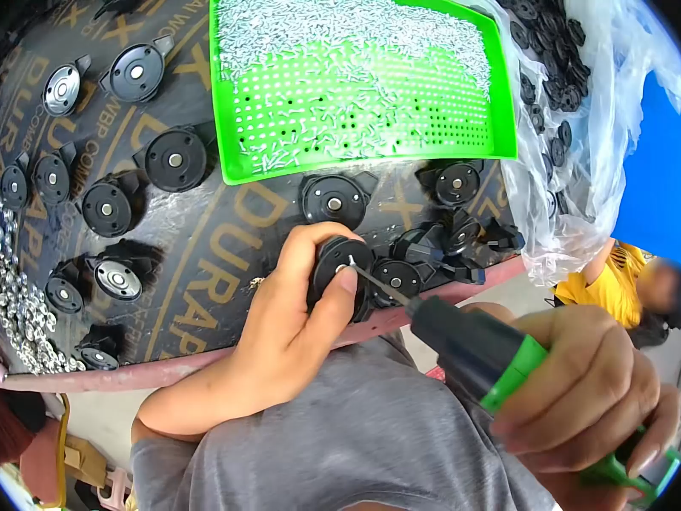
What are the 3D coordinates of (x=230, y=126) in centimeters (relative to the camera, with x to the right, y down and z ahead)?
(-7.1, -8.4, 14.5)

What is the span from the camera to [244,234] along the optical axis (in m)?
0.185

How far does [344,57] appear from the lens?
14.8 cm

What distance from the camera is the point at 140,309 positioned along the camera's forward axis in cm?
17.1

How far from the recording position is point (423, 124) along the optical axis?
18.4 centimetres

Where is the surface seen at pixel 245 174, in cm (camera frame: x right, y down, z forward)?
(-6.1, -5.3, 15.7)

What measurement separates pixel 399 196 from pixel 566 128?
34.2 centimetres

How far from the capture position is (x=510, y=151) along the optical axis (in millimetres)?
215

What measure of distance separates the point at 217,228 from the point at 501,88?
29.3 centimetres

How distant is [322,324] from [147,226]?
0.482 feet

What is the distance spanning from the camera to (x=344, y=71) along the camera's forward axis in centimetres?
15.1

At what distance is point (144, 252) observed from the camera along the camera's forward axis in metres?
0.159

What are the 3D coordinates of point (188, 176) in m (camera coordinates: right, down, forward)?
(-0.099, -0.052, 0.145)

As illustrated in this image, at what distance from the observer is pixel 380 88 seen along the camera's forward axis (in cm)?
16.3

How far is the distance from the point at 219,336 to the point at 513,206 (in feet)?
1.105

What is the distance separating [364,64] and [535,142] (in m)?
0.210

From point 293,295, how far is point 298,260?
0.79 inches

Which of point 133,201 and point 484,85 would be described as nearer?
point 133,201

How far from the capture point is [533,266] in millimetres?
285
